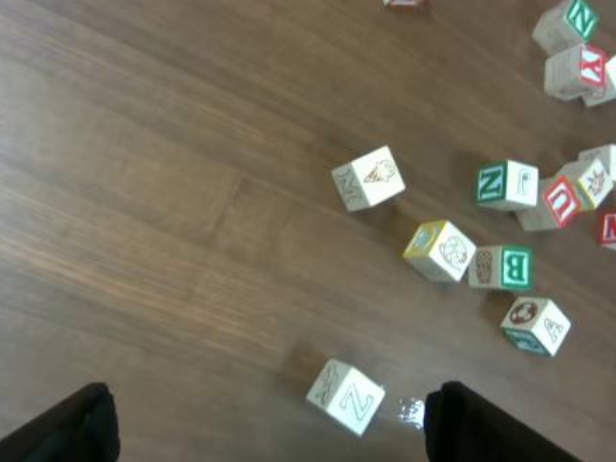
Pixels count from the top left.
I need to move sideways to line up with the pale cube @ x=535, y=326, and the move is eighteen centimetres to the right.
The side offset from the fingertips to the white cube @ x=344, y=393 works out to four centimetres to the right.
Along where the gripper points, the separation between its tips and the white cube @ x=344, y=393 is thirteen centimetres.
